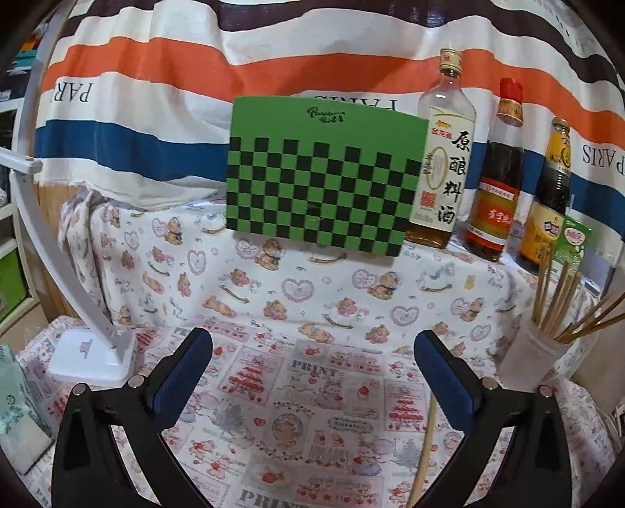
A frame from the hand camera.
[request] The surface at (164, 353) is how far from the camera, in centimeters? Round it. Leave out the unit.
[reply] 25
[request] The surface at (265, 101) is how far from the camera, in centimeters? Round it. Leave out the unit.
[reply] 17
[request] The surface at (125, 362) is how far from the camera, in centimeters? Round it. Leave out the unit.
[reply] 19
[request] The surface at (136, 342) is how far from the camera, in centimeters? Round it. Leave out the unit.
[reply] 23
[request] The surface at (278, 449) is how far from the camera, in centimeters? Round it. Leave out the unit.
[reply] 16
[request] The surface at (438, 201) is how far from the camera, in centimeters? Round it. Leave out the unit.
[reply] 24
